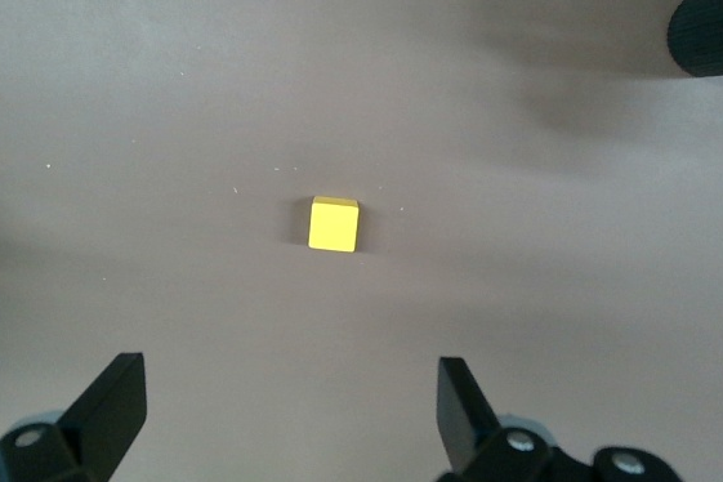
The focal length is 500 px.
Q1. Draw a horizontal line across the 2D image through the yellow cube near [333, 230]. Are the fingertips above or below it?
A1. below

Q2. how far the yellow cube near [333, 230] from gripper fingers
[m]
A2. approximately 0.373 meters

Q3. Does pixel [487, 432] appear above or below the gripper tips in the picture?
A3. below

